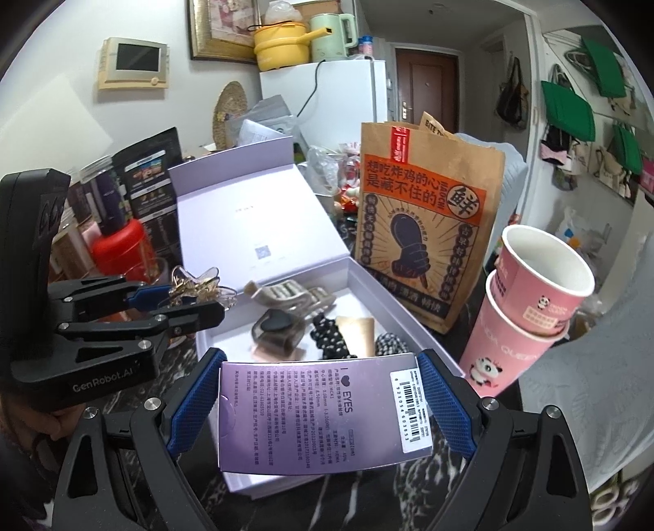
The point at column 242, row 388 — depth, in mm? 96
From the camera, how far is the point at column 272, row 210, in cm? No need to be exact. 37
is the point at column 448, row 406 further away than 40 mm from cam yes
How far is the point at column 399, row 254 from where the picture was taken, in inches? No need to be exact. 11
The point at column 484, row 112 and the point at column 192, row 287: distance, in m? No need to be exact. 3.17
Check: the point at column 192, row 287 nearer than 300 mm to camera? yes
